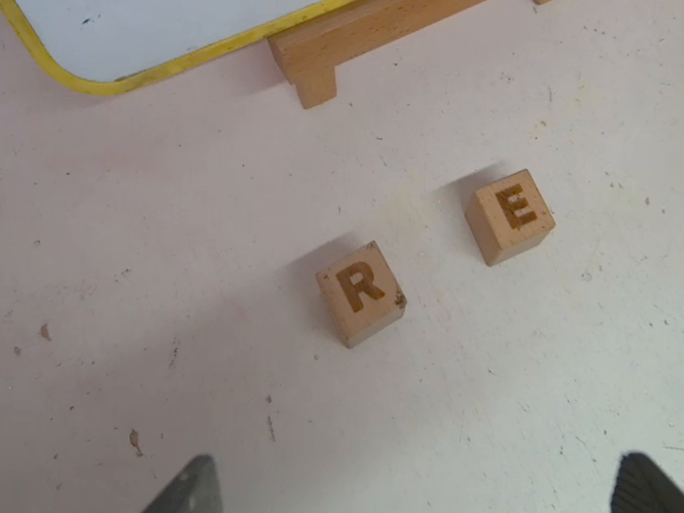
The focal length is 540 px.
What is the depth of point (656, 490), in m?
0.082
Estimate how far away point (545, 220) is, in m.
0.250
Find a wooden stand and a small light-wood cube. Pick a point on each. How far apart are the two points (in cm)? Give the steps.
Wooden stand: at (320, 44), depth ≈ 24.8 cm
Small light-wood cube: at (509, 216), depth ≈ 25.2 cm
Offset across the image ≈ 11.4 cm
Depth offset = 25.2 - 24.8 = 0.4 cm
Straight-line distance = √(offset across the image² + depth offset²) = √(11.4² + 0.4²) = 11.4 cm
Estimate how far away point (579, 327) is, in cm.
26.2
